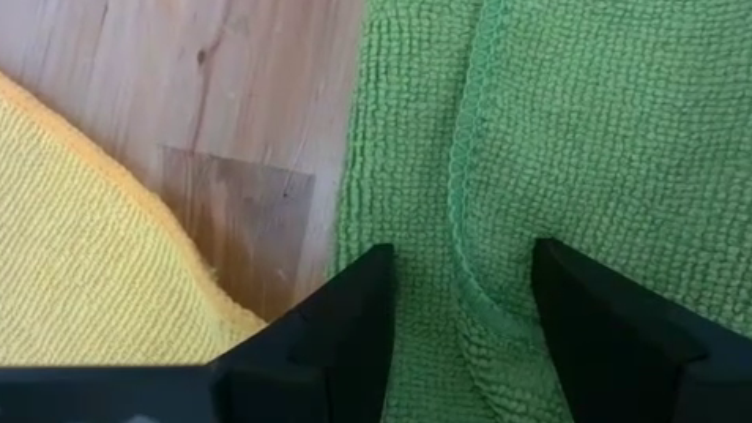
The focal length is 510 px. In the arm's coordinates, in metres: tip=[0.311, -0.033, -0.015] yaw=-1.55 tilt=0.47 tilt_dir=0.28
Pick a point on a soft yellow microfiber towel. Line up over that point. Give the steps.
Soft yellow microfiber towel: at (59, 278)
Going straight down, the gripper lands at: (463, 265)
Offset right in the picture ≈ -0.094 m
Offset up in the picture ≈ -0.003 m
Picture right, in the arm's axes = (cos(yaw), sin(yaw)) = (cos(-1.55), sin(-1.55)) = (0.021, -1.000)
Picture up, in the arm's axes = (-sin(yaw), cos(yaw)) = (1.000, 0.021)
Move = offset right * picture right + offset up * picture up = -0.094 * (0.021, -1.000) + (-0.003) * (1.000, 0.021) = (-0.005, 0.094) m
Target = tip + move = (0.311, -0.033) + (-0.005, 0.094) = (0.306, 0.061) m
Length of the move = sqrt((-0.005)^2 + 0.094^2) = 0.094 m
Lined up before moving (within 0.02 m)? 0.094 >= 0.02, so no
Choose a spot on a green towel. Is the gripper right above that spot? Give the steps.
Green towel: at (634, 93)
Going straight down, the gripper lands at: (463, 265)
Offset right in the picture ≈ 0.036 m
Offset up in the picture ≈ 0.035 m
Picture right, in the arm's axes = (cos(yaw), sin(yaw)) = (cos(-1.55), sin(-1.55)) = (0.021, -1.000)
Picture up, in the arm's axes = (-sin(yaw), cos(yaw)) = (1.000, 0.021)
Move = offset right * picture right + offset up * picture up = 0.036 * (0.021, -1.000) + 0.035 * (1.000, 0.021) = (0.036, -0.035) m
Target = tip + move = (0.311, -0.033) + (0.036, -0.035) = (0.347, -0.068) m
Length of the move = sqrt(0.036^2 + (-0.035)^2) = 0.050 m
Lined up (within 0.02 m)? 0.050 >= 0.02, so no
